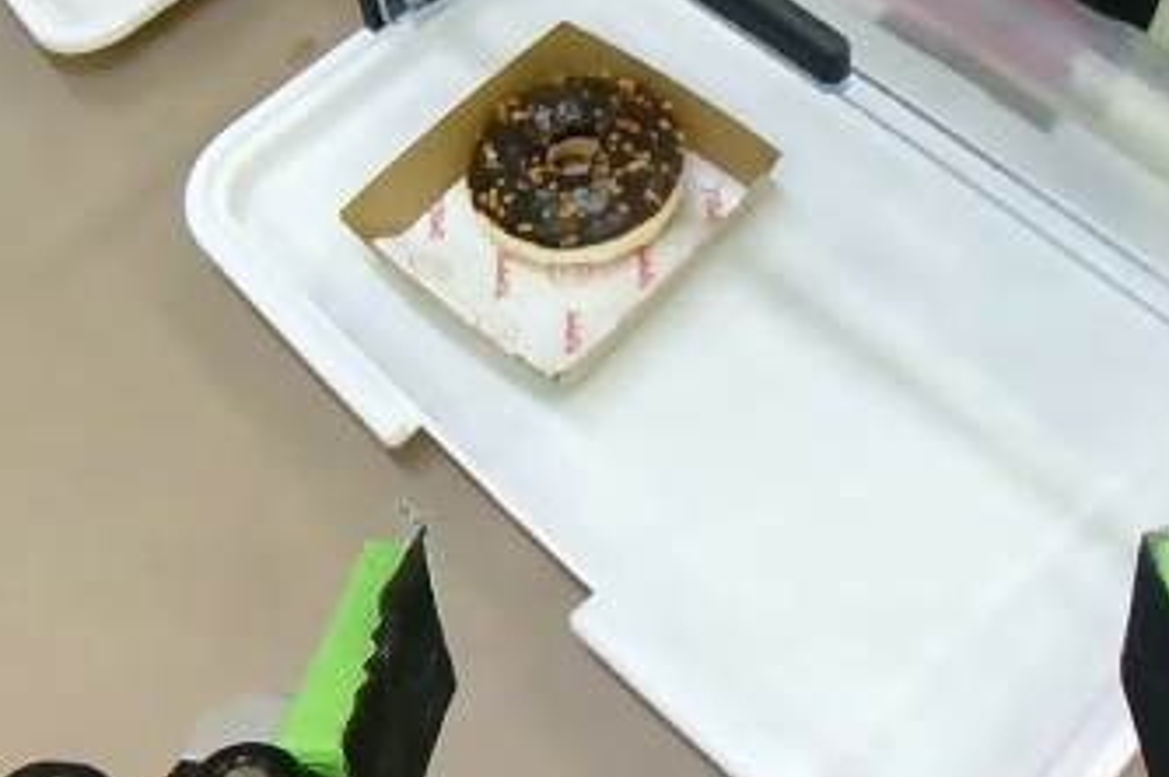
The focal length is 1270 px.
(1) After a left-right mirror of this image, would the part of the tray located at (820, 502) sit in the right or left half?
Solution: Left.
(2) Is the brown cardboard box located at (400, 190) closer to the right or left edge of the photo?
Solution: Left.
